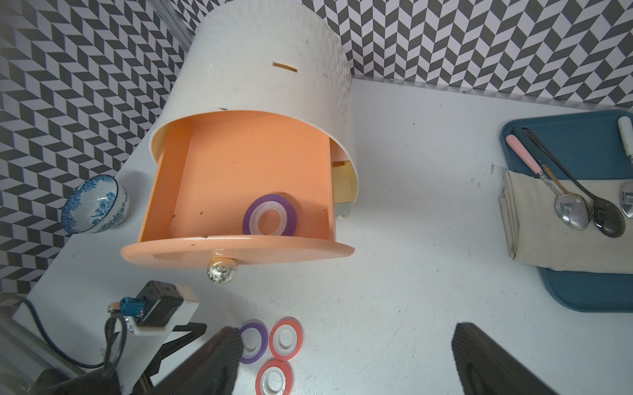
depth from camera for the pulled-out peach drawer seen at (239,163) 24.8 centimetres
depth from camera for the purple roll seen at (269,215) 22.0 centimetres
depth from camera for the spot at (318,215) 21.4 centimetres
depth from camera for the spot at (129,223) 47.0 centimetres
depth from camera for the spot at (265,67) 20.5 centimetres
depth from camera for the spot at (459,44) 42.6 centimetres
